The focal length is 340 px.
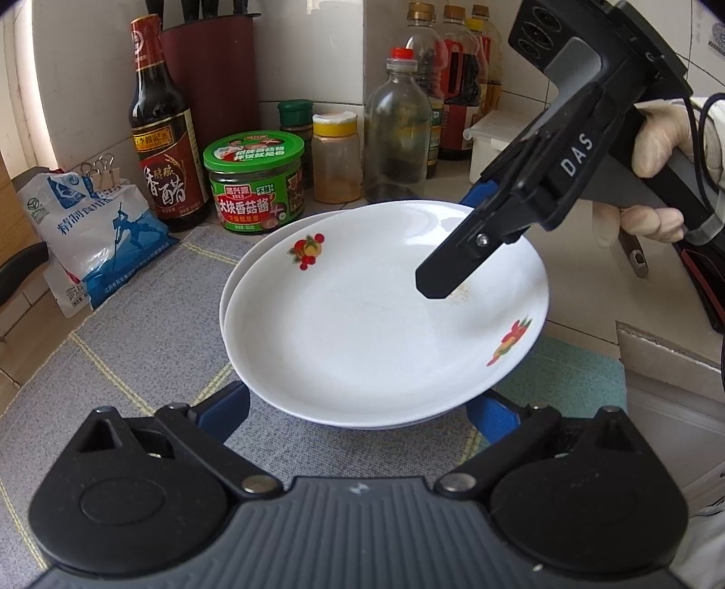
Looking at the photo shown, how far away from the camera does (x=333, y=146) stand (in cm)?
32.7

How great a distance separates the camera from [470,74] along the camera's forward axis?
40.2 centimetres

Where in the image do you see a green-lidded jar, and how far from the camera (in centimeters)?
(253, 181), 28.5 centimeters

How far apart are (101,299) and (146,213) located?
0.315 feet

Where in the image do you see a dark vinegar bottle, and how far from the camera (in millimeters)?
(158, 132), 254 millimeters

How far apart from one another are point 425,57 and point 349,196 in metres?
0.199

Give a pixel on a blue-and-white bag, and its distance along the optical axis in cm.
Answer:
(90, 227), 23.6 cm

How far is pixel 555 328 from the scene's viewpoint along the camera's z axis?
236mm

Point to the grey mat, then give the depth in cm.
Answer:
(136, 326), 23.2 cm

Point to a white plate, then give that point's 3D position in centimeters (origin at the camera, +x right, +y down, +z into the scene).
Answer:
(362, 335), at (0.2, 1.7, 18.7)

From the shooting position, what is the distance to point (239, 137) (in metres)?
0.323

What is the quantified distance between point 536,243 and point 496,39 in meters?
0.485

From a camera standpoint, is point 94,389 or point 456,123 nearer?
point 94,389

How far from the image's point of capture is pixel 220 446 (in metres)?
0.072

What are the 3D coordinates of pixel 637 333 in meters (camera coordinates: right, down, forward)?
(0.262, 0.027, 0.236)

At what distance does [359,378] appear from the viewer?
166 mm

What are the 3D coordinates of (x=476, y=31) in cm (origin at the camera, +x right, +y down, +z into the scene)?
(20.0, -46.7, 40.8)

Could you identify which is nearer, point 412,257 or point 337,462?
point 337,462

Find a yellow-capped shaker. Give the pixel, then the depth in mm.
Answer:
[336,158], 336 mm

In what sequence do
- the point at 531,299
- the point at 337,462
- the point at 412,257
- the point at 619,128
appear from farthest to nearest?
the point at 412,257, the point at 337,462, the point at 531,299, the point at 619,128

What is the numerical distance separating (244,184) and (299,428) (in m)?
0.221

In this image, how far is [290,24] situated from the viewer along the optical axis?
29.1cm

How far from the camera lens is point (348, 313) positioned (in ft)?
0.651
